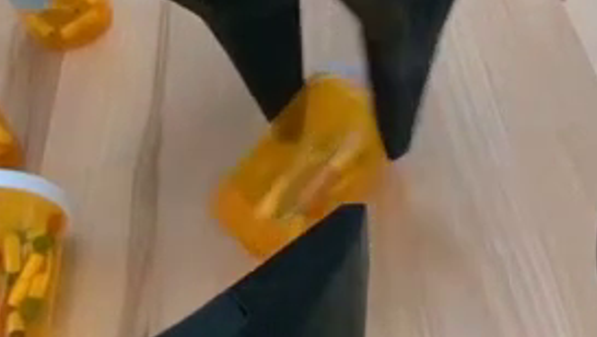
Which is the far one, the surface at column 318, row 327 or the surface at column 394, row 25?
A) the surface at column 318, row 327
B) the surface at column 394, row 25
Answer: B)
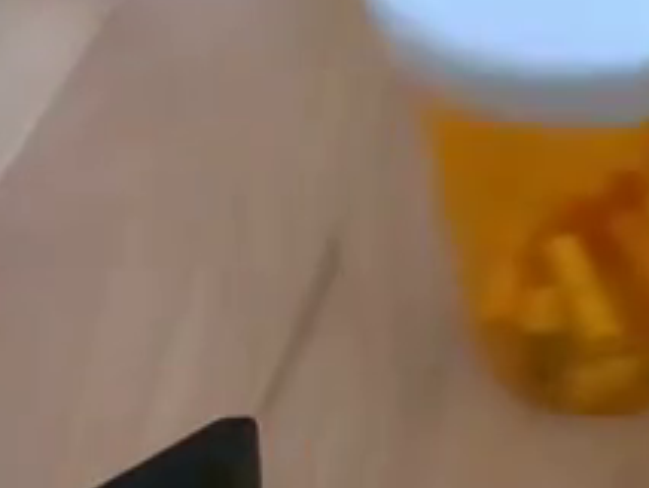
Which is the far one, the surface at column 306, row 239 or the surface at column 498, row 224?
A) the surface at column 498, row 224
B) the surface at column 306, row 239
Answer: B)
